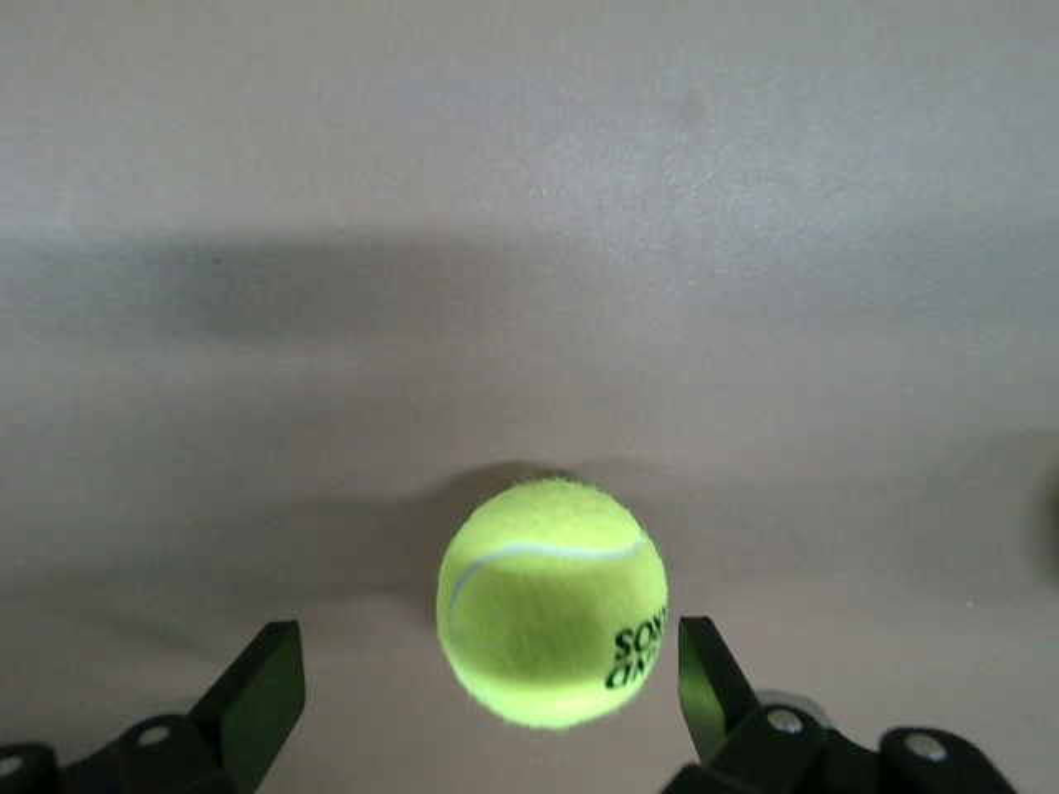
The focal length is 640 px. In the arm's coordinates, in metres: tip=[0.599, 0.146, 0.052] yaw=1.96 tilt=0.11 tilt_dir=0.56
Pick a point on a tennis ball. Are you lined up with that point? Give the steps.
Tennis ball: at (553, 599)
Spot straight below the gripper: (491, 632)
Offset right in the image: about 0.015 m
Offset up in the image: about 0.015 m
Image right, in the arm's axes = (cos(yaw), sin(yaw)) = (cos(1.96), sin(1.96)) = (-0.379, 0.925)
Image up, in the arm's axes = (-sin(yaw), cos(yaw)) = (-0.925, -0.379)
Move = offset right * image right + offset up * image up = 0.015 * (-0.379, 0.925) + 0.015 * (-0.925, -0.379) = (-0.020, 0.008) m
New position = tip + move = (0.599, 0.146) + (-0.020, 0.008) = (0.579, 0.154) m
Length of the move = sqrt((-0.020)^2 + 0.008^2) = 0.022 m
Lined up (within 0.02 m)? 0.022 >= 0.02, so no
